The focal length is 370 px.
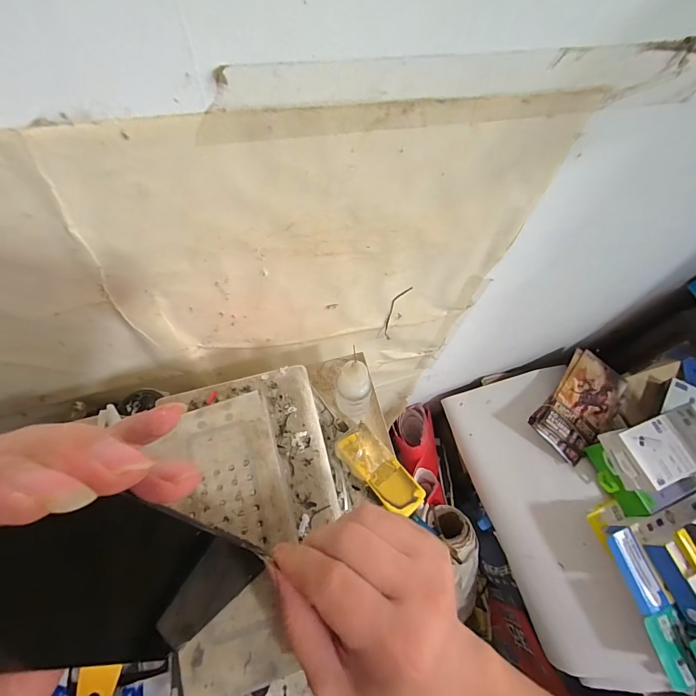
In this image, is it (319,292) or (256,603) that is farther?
(319,292)

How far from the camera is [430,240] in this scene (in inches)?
14.80

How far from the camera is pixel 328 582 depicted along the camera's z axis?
0.172m

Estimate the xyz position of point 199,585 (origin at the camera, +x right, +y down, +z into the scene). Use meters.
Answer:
(-0.093, 0.149, 0.231)

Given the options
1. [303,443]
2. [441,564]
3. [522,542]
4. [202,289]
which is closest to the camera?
[441,564]

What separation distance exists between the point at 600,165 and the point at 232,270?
588 mm

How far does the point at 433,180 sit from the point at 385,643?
0.311 m

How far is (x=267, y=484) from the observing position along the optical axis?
9.70 inches

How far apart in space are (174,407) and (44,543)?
26.6 cm

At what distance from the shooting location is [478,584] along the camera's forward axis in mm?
1053

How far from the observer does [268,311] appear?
417mm

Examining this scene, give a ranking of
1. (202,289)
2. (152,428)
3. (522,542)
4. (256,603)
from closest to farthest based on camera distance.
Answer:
(152,428) → (256,603) → (202,289) → (522,542)

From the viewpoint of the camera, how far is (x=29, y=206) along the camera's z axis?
241 millimetres

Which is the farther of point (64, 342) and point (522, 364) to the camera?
point (522, 364)

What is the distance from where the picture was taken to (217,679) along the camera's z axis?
0.667 feet

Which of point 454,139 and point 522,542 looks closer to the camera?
point 454,139

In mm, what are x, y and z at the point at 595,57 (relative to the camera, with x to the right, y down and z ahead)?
(170, -200, 253)

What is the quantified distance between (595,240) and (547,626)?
29.72 inches

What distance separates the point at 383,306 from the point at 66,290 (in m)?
0.320

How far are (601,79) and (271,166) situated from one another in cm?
25.0

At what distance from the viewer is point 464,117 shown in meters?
0.266

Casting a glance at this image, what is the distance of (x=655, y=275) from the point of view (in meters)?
0.607

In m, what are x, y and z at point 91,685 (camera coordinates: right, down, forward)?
(-0.196, 0.259, 0.281)
